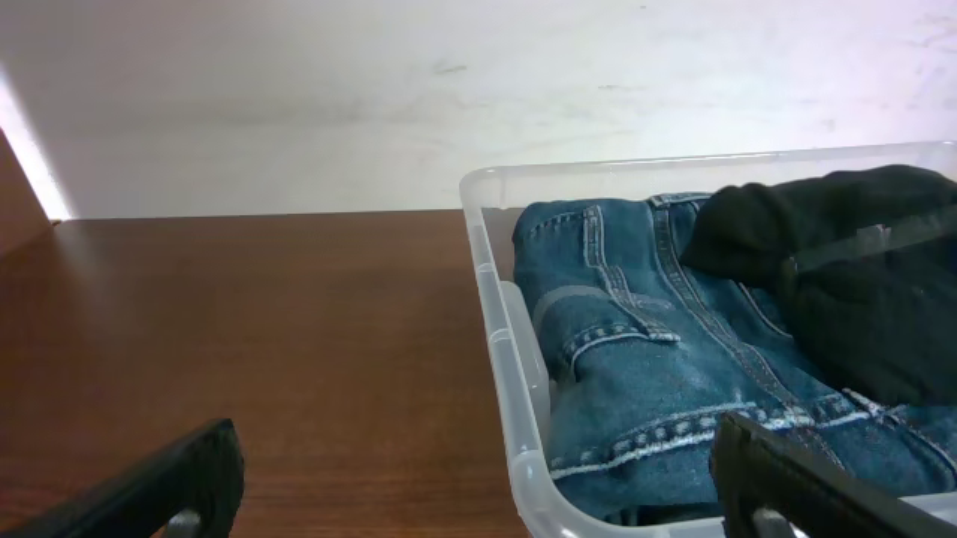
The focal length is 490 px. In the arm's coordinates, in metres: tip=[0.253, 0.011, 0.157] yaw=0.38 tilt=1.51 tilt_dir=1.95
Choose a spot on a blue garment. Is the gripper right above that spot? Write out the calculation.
Blue garment: at (669, 350)
Spot straight below the gripper: below the picture
Error right in the picture ≈ 0.081 m
Error up in the picture ≈ 0.099 m
Picture right, in the arm's axes = (cos(yaw), sin(yaw)) = (cos(0.38), sin(0.38)) = (0.929, 0.371)
Picture up, in the arm's axes = (-sin(yaw), cos(yaw)) = (-0.371, 0.929)
Move = error right · picture right + error up · picture up = 0.081 · (0.929, 0.371) + 0.099 · (-0.371, 0.929) = (0.039, 0.122) m
Target = tip + move = (0.253, 0.011) + (0.039, 0.122) = (0.292, 0.133) m
Length of the move = √(0.039² + 0.122²) = 0.128 m
Lined up (within 0.02 m)? 0.128 ≥ 0.02, so no
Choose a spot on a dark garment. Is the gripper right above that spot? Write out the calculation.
Dark garment: at (869, 305)
Spot straight below the gripper: below the picture
Error right in the picture ≈ 0.177 m
Error up in the picture ≈ 0.116 m
Picture right, in the arm's axes = (cos(yaw), sin(yaw)) = (cos(0.38), sin(0.38)) = (0.929, 0.371)
Picture up, in the arm's axes = (-sin(yaw), cos(yaw)) = (-0.371, 0.929)
Move = error right · picture right + error up · picture up = 0.177 · (0.929, 0.371) + 0.116 · (-0.371, 0.929) = (0.121, 0.173) m
Target = tip + move = (0.253, 0.011) + (0.121, 0.173) = (0.374, 0.184) m
Length of the move = √(0.121² + 0.173²) = 0.211 m
Lined up (within 0.02 m)? 0.211 ≥ 0.02, so no
